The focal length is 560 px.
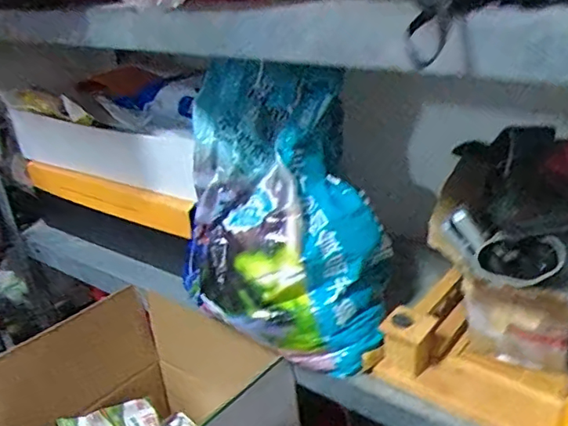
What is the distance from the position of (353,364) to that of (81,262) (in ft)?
1.584

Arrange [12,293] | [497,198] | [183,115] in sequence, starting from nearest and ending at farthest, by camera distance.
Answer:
[497,198], [183,115], [12,293]

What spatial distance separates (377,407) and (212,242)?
251mm

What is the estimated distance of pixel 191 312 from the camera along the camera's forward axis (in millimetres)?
796

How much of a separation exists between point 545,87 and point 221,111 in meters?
0.470

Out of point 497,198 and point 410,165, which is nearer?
point 497,198

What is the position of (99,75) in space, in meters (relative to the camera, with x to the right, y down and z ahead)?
(-0.275, -0.205, 0.837)

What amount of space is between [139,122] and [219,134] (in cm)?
19.2

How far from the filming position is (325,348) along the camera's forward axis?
1.933 feet

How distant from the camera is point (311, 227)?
59.4 centimetres

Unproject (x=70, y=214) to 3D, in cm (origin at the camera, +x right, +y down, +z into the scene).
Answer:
(-32.9, 0.2, 86.6)

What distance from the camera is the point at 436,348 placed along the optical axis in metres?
0.590

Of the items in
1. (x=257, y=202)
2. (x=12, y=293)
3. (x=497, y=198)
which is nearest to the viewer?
(x=497, y=198)

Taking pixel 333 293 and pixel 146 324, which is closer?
pixel 333 293

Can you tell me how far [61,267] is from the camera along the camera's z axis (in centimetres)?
91.0

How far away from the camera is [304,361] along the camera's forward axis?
599mm

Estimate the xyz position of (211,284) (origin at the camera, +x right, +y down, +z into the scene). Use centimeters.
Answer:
(-8.2, 8.1, 63.4)

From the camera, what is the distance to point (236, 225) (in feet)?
2.041

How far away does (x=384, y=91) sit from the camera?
0.722m

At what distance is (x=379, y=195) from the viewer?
2.781 ft

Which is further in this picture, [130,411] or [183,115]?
[183,115]

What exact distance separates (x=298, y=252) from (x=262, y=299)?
0.211 ft

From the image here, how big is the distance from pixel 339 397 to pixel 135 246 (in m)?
0.373
